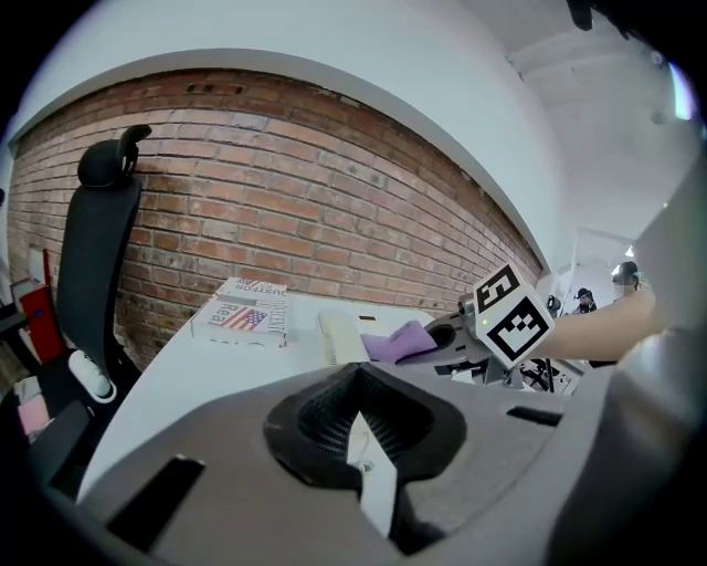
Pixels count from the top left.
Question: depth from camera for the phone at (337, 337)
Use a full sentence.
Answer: The phone at (337, 337) appears at a camera distance of 229 mm.

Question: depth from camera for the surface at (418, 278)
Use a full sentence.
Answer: The surface at (418, 278) appears at a camera distance of 713 mm.

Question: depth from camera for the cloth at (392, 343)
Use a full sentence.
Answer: The cloth at (392, 343) appears at a camera distance of 217 mm.

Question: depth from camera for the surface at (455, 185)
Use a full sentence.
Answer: The surface at (455, 185) appears at a camera distance of 642 mm.

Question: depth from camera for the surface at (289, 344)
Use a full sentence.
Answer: The surface at (289, 344) appears at a camera distance of 299 mm.

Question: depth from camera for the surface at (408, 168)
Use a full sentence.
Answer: The surface at (408, 168) appears at a camera distance of 549 mm.

